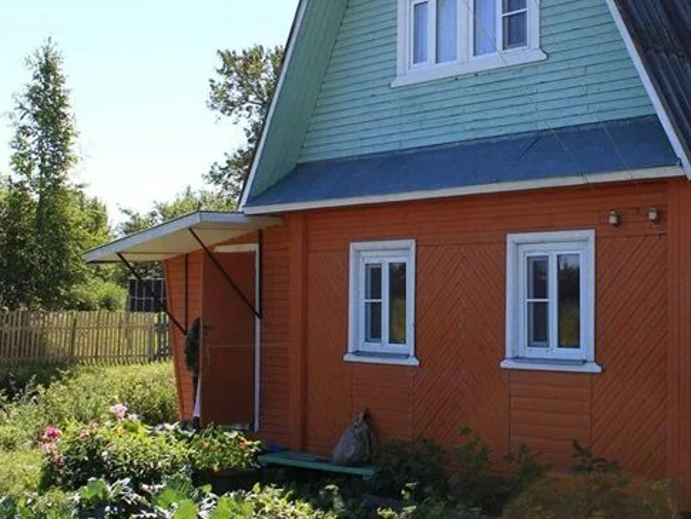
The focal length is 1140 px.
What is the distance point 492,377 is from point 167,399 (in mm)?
7745

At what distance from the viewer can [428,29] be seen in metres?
12.9

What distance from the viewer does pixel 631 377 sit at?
10.2 m

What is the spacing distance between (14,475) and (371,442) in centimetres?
367

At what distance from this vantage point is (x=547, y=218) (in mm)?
11024

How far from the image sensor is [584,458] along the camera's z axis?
1017 centimetres

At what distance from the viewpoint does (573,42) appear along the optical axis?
11.1 m

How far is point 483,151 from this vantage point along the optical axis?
11815 millimetres

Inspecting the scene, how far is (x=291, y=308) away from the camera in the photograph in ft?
46.9

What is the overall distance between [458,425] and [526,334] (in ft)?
4.26

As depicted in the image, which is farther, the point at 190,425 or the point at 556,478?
the point at 190,425

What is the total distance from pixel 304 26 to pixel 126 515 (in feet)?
20.2

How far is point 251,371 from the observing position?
16880 mm

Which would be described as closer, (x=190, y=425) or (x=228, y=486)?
(x=228, y=486)

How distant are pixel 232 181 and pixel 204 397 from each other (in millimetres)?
23600

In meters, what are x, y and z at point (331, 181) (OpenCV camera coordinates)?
(-0.16, -0.91, 13.48)

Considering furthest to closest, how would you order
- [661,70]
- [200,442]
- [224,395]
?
[224,395], [200,442], [661,70]

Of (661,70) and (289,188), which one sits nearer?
(661,70)

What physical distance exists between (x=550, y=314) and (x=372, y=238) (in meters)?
2.76

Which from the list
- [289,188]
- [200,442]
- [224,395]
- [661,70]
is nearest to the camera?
[661,70]

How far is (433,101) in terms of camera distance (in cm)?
1271

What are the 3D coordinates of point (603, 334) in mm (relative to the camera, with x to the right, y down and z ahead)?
(2400, 702, 10488)

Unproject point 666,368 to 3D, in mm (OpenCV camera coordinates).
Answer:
(2821, 968, 9856)
